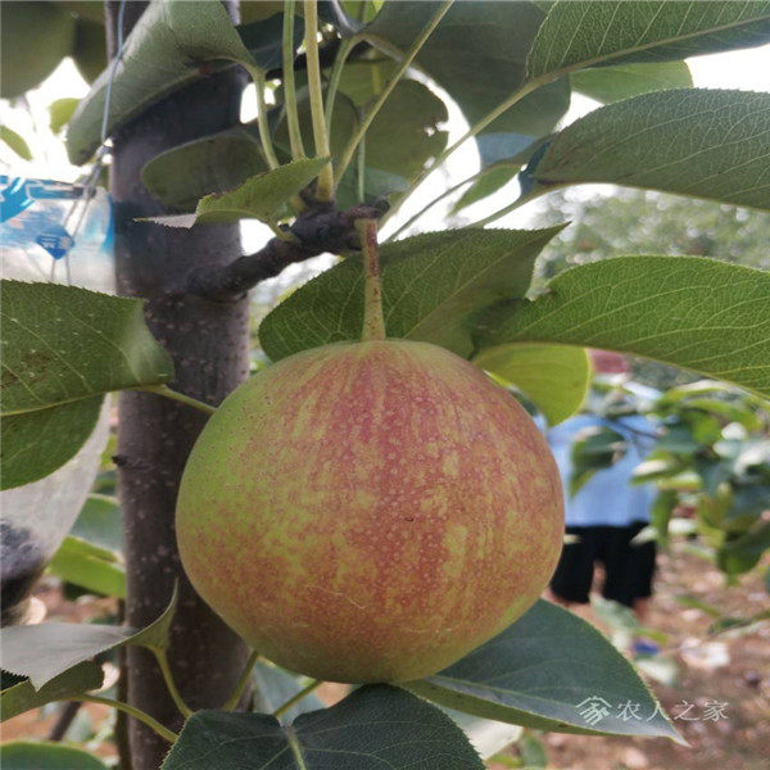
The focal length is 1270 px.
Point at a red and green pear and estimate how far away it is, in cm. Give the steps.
Position in the image: (370, 510)
Edges: (177, 521), (558, 498)
Apparent span = √((558 - 177)² + (521 - 498)²) = 382 px
Real span ≈ 8.3 cm
Distance from the camera = focal length × real span / apparent span = 1270 × 8.3 / 382 = 27.6 cm
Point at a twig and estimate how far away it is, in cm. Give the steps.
Position in the image: (280, 253)
Edges: (170, 294), (375, 209)
Apparent span = √((375 - 170)² + (294 - 209)²) = 222 px
Real span ≈ 5.6 cm
Distance from the camera = focal length × real span / apparent span = 1270 × 5.6 / 222 = 32.0 cm
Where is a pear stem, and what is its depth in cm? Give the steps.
Position in the image: (371, 281)
Edges: (367, 220), (375, 339)
Apparent span = √((375 - 367)² + (339 - 220)²) = 119 px
Real span ≈ 2.9 cm
Distance from the camera = focal length × real span / apparent span = 1270 × 2.9 / 119 = 30.9 cm
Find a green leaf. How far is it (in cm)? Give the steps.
Position in the image: (411, 289)
Edges: (259, 333), (560, 227)
Apparent span = √((560 - 259)² + (333 - 227)²) = 319 px
Real span ≈ 8.2 cm
Distance from the camera = focal length × real span / apparent span = 1270 × 8.2 / 319 = 32.6 cm
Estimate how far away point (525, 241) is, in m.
0.311
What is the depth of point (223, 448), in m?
0.288
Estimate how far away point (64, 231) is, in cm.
34.5
